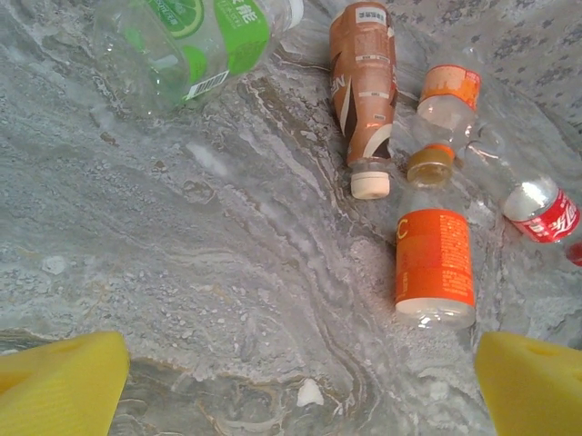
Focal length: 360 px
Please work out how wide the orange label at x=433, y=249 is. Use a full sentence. The orange label at x=433, y=249 measures 5.5 cm across.
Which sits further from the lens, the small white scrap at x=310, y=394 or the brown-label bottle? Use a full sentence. Depth comparison of the brown-label bottle and the small white scrap at x=310, y=394: the farther is the brown-label bottle.
